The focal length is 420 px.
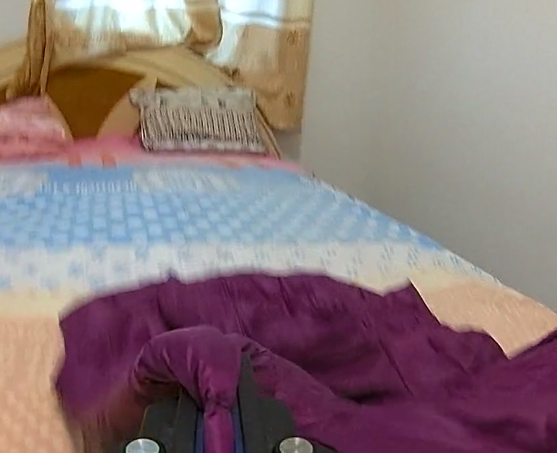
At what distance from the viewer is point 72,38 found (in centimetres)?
158.5

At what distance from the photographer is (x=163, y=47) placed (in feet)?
5.910

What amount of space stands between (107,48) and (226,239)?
52.80 inches

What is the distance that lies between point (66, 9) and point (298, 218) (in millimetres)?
1460

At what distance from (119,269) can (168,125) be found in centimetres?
122.1

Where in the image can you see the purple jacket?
[448, 401]

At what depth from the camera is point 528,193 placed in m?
1.459

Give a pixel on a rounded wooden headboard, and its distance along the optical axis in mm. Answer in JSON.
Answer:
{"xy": [85, 85], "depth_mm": 1710}

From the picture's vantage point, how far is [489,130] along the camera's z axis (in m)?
1.614

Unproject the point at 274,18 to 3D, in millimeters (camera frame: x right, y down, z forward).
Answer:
(14, -1069, 1996)

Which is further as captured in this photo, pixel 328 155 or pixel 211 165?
pixel 328 155

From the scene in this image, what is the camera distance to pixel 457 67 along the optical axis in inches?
68.27

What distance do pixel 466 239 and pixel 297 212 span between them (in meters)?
1.065

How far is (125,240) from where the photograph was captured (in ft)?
2.407

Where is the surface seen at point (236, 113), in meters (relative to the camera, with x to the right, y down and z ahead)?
(-0.181, -0.521, 1.901)

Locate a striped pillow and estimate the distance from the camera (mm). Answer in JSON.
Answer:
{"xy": [198, 119], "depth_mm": 1782}

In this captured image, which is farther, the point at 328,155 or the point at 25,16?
the point at 328,155

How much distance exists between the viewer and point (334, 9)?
6.854 ft

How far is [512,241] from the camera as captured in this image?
1.540 metres
